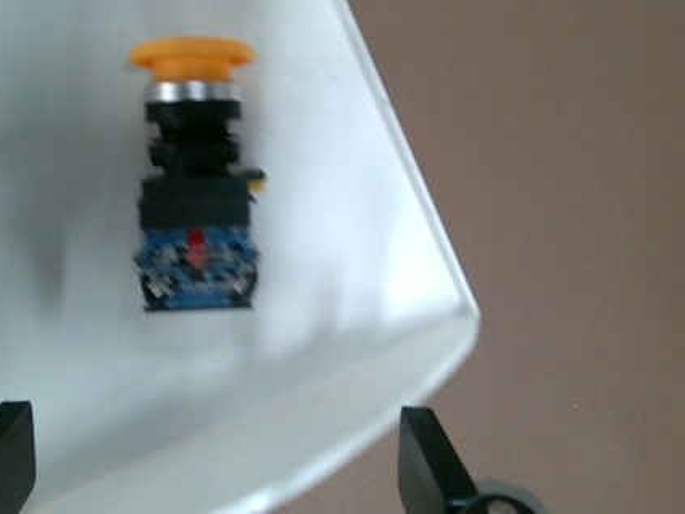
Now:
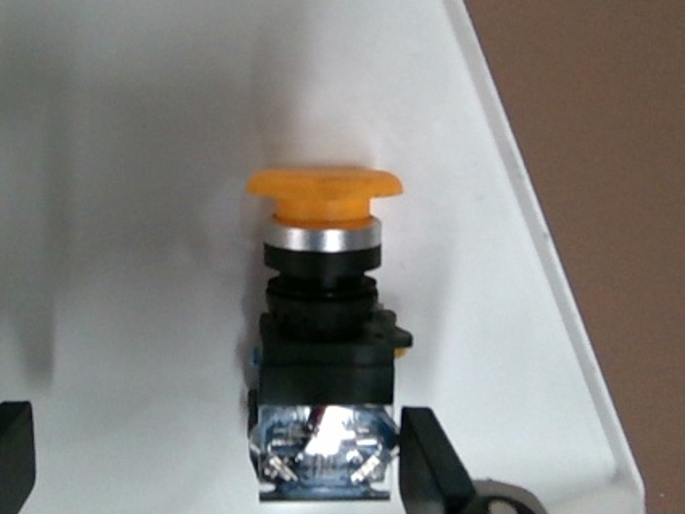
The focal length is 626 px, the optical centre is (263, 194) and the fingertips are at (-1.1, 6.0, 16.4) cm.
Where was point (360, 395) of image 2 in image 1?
[222, 219]
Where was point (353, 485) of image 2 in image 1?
[221, 296]
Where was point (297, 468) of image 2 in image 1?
[175, 284]
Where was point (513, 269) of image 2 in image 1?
[365, 137]
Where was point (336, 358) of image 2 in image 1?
[200, 189]
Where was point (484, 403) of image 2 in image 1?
[346, 251]
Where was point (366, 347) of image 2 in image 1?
[226, 179]
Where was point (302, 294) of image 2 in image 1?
[172, 138]
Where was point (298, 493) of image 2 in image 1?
[177, 304]
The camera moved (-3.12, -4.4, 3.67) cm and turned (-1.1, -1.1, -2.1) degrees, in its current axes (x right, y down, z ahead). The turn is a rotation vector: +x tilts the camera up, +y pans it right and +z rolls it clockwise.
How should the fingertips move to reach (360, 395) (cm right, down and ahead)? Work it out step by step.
In image 1: (222, 219)
Lens distortion: small
With the camera's turn undone = (222, 219) rotated by (1.1, 1.1, 2.1) degrees = (233, 206)
Shift in y = 206 - 395 = -189 px
Pixels from centre = 206 - 194 = 12 px
Depth = (focal length × move down - pixels from centre × move ahead) / shift = (626 × (-4.4) - 12 × 3.67) / (-189) = (-2754.4 - 44.04) / (-189) = -2798.44 / (-189) = 14.8 cm
Right of the camera = (x - centre x) × depth / focal length = (360 - 263) × 14.8 / 626 = 2.3 cm
Down from the camera = (y - centre y) × depth / focal length = (395 - 194) × 14.8 / 626 = 4.8 cm
From the fingertips = (right, down, depth) - fingertips = (2.3, 4.8, 14.8) - (-1.1, 6.0, 16.4) = (3.4, -1.2, -1.6) cm
Would the fingertips close on that exact spot? maybe
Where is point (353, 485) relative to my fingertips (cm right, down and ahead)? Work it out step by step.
In image 1: (221, 296)
Lens distortion: small
With the camera's turn undone = (221, 296) rotated by (1.1, 1.1, 2.1) degrees = (230, 282)
Shift in y = 282 - 485 = -203 px
Pixels from centre = 282 - 194 = 88 px
Depth = (focal length × move down - pixels from centre × move ahead) / shift = (626 × (-4.4) - 88 × 3.67) / (-203) = (-2754.4 - 322.96) / (-203) = -3077.36 / (-203) = 15.2 cm
Right of the camera = (x - centre x) × depth / focal length = (353 - 263) × 15.2 / 626 = 2.2 cm
Down from the camera = (y - centre y) × depth / focal length = (485 - 194) × 15.2 / 626 = 7.1 cm
From the fingertips = (right, down, depth) - fingertips = (2.2, 7.1, 15.2) - (-1.1, 6.0, 16.4) = (3.3, 1.1, -1.2) cm
Would the fingertips close on that exact spot? maybe
